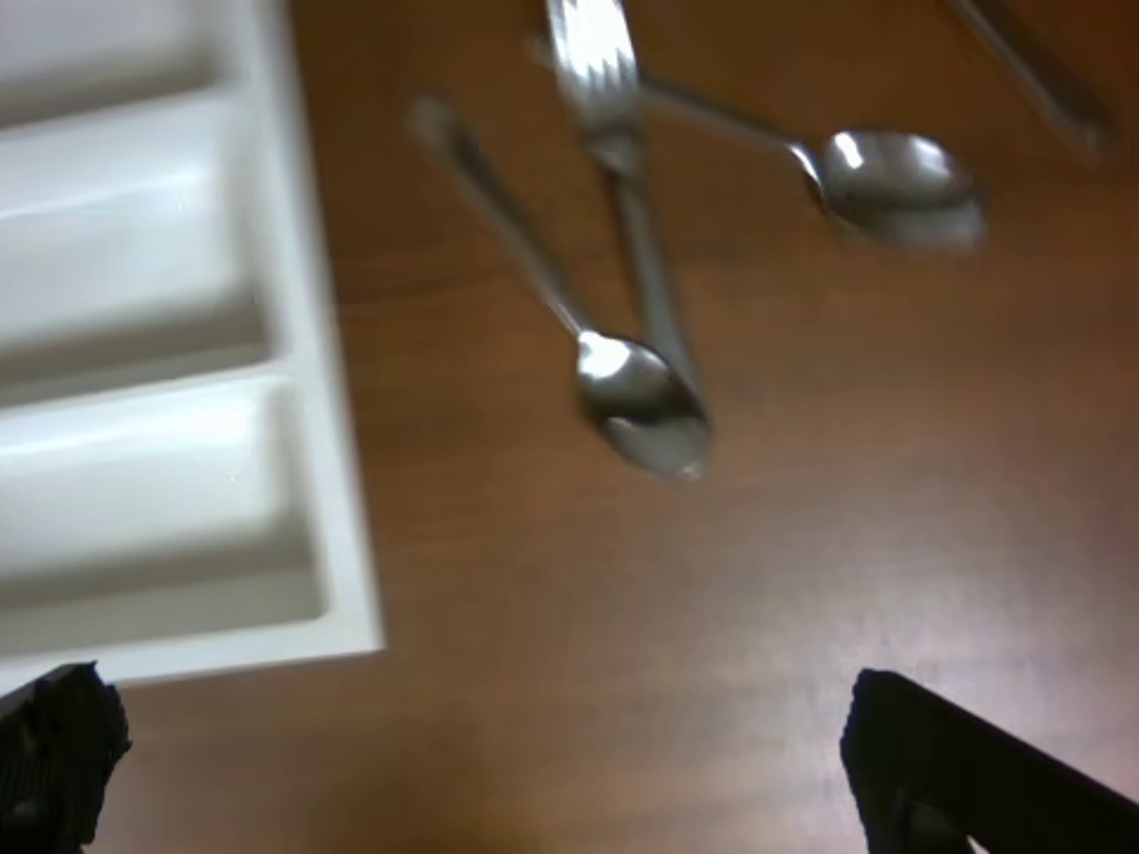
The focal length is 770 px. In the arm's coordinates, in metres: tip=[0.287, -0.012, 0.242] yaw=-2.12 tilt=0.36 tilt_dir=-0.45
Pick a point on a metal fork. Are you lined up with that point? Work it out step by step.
Metal fork: at (592, 58)
Where the gripper would land: (495, 463)
Error right in the picture: about 0.040 m
Error up in the picture: about 0.174 m
Picture right, in the arm's axes = (cos(yaw), sin(yaw)) = (cos(-2.12), sin(-2.12)) = (-0.522, -0.853)
Picture up, in the arm's axes = (-sin(yaw), cos(yaw)) = (0.853, -0.522)
Move = error right * picture right + error up * picture up = 0.040 * (-0.522, -0.853) + 0.174 * (0.853, -0.522) = (0.128, -0.125) m
Goal = tip + move = (0.287, -0.012) + (0.128, -0.125) = (0.415, -0.137) m
Length of the move = sqrt(0.128^2 + (-0.125)^2) = 0.179 m
Lined up (within 0.02 m)? 0.179 >= 0.02, so no
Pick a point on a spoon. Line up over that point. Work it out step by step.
Spoon: at (646, 411)
Where the gripper would land: (495, 463)
Error right in the picture: about 0.066 m
Error up in the picture: about 0.024 m
Picture right, in the arm's axes = (cos(yaw), sin(yaw)) = (cos(-2.12), sin(-2.12)) = (-0.522, -0.853)
Picture up, in the arm's axes = (-sin(yaw), cos(yaw)) = (0.853, -0.522)
Move = error right * picture right + error up * picture up = 0.066 * (-0.522, -0.853) + 0.024 * (0.853, -0.522) = (-0.014, -0.069) m
Goal = tip + move = (0.287, -0.012) + (-0.014, -0.069) = (0.273, -0.081) m
Length of the move = sqrt((-0.014)^2 + (-0.069)^2) = 0.070 m
Already lined up (within 0.02 m)? 0.070 >= 0.02, so no
